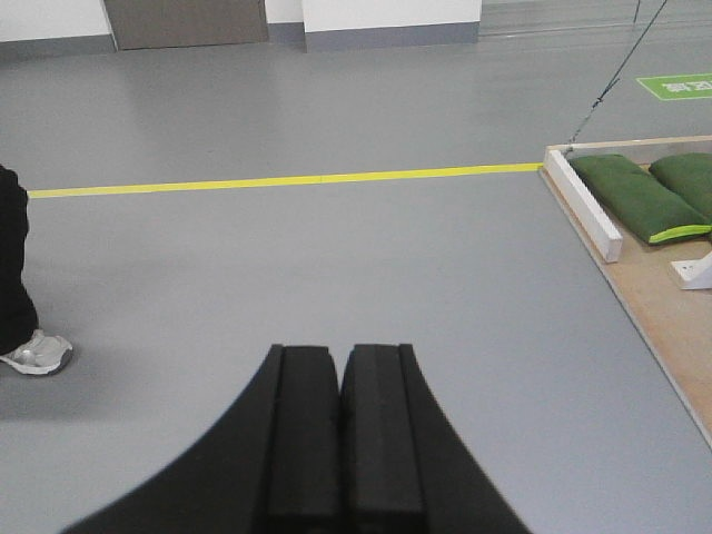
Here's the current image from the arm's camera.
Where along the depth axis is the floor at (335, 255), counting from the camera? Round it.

It's roughly 160 cm from the lens.

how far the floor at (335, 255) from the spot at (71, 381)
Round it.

Straight line: 74 cm.

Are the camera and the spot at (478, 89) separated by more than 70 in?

yes

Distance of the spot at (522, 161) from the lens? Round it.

Maybe 198 cm.

